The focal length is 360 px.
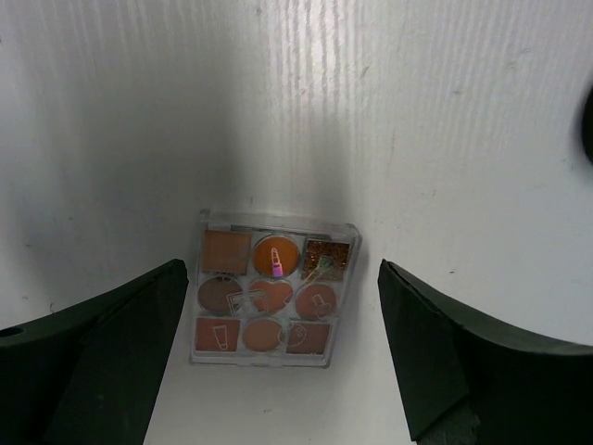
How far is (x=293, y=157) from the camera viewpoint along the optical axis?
14.0cm

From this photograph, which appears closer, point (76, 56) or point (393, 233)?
point (76, 56)

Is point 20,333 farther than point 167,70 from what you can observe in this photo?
No

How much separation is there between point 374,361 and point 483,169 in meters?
0.109

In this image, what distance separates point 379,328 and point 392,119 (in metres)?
0.101

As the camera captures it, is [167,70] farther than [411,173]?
No

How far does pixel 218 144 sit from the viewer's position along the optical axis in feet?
0.440

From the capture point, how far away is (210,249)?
14.5cm

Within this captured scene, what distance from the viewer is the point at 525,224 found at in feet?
0.551

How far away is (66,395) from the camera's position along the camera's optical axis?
0.236ft

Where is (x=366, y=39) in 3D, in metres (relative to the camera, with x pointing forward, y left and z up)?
(0.127, -0.024, 0.066)

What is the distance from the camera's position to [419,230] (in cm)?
16.1

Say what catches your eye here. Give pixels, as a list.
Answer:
- small square clear palette [273, 289]

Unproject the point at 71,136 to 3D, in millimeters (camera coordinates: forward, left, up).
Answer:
(126, 79, 32)

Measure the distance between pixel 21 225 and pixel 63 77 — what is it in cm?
5.9

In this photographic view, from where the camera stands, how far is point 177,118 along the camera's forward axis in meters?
0.129

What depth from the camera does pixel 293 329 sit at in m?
0.170

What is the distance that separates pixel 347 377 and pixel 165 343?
4.16 inches
